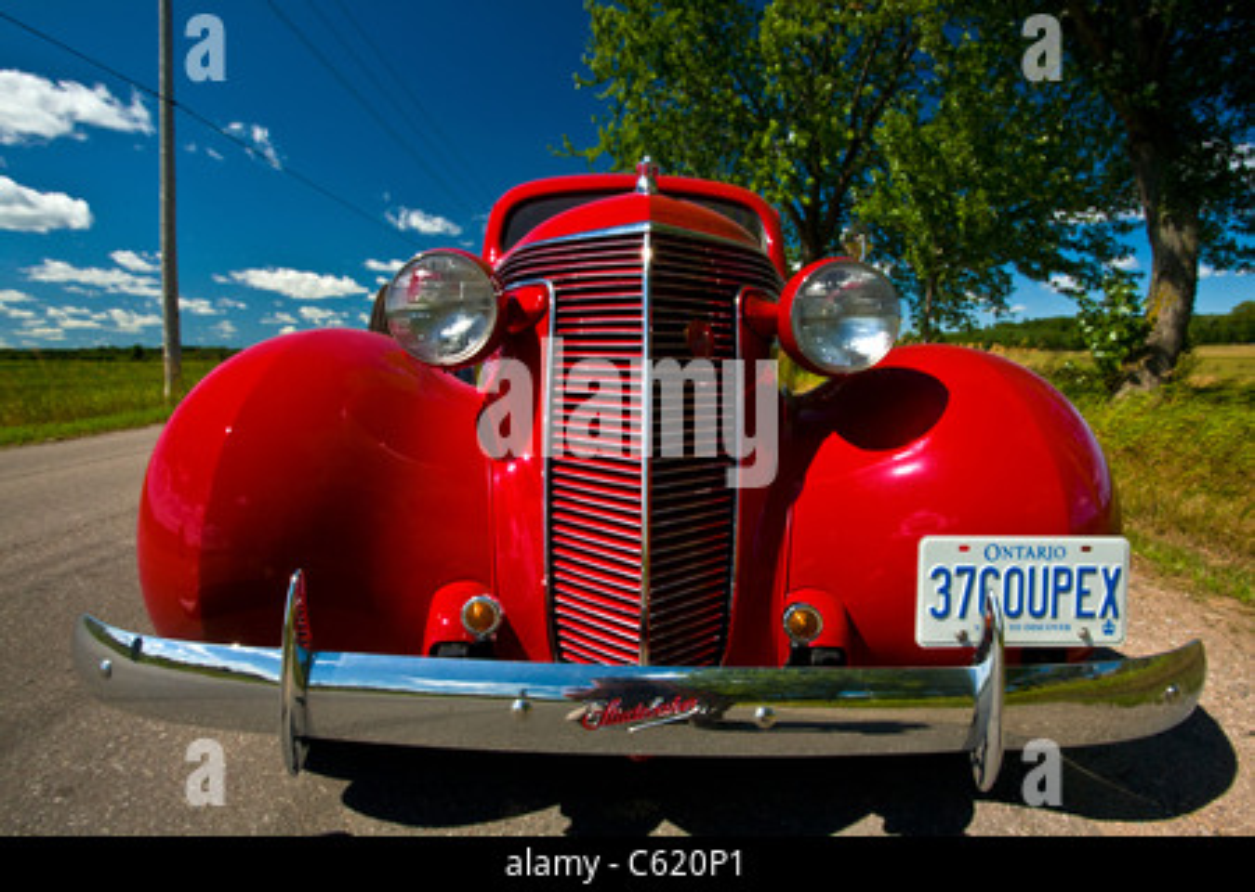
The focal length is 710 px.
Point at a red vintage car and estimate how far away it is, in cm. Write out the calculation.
Pixel: (637, 517)
Edge pixels: (143, 491), (1122, 542)
Span in the image = sqrt((1122 - 143)**2 + (542 - 491)**2) = 980 px
Real span ~ 164.1 cm
Depth = focal length * real span / span in the image = 710 * 164.1 / 980 = 118.9 cm
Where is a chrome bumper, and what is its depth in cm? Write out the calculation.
Pixel: (637, 701)
Edge pixels: (85, 675), (1189, 709)
Span in the image = sqrt((1189 - 85)**2 + (709 - 675)**2) = 1105 px
Real span ~ 152.8 cm
Depth = focal length * real span / span in the image = 710 * 152.8 / 1105 = 98.2 cm
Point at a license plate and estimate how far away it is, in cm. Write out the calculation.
Pixel: (1022, 589)
Edge pixels: (918, 589), (1128, 589)
Span in the image = 1128 - 918 = 210 px
Real span ~ 32.9 cm
Depth = focal length * real span / span in the image = 710 * 32.9 / 210 = 111.2 cm
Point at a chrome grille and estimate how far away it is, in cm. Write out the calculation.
Pixel: (637, 491)
Edge pixels: (637, 235), (637, 659)
Span in the image = 659 - 235 = 424 px
Real span ~ 71.1 cm
Depth = focal length * real span / span in the image = 710 * 71.1 / 424 = 119.1 cm
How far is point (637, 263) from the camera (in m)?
1.185
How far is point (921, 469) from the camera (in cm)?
120.3
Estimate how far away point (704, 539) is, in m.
1.206
